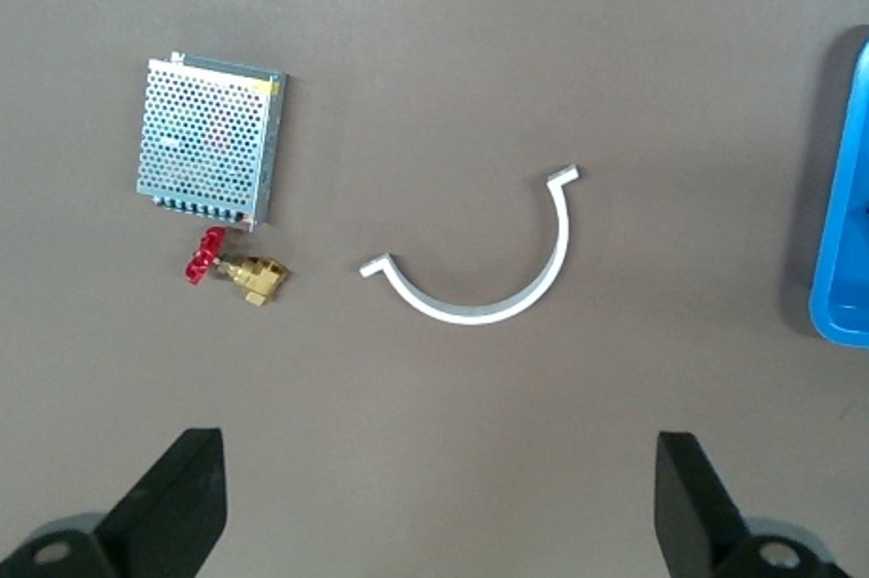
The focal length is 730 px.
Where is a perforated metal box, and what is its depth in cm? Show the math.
Location: (212, 112)
Opposite edges: (198, 213), (219, 63)
Size in the image = √((219 − 198)² + (213 − 63)²) = 151 px
True size ≈ 12.3 cm
Distance = focal length × true size ÷ size in the image = 730 × 12.3 ÷ 151 = 59.5 cm
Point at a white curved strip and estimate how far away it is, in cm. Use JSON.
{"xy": [507, 308], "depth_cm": 61.3}
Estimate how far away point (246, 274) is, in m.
0.613
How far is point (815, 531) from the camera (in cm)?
66.5
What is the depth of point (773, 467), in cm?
65.5
